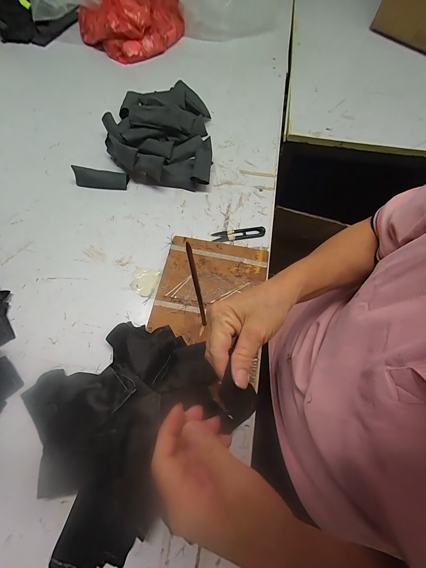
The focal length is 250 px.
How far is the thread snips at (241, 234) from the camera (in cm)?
48.3
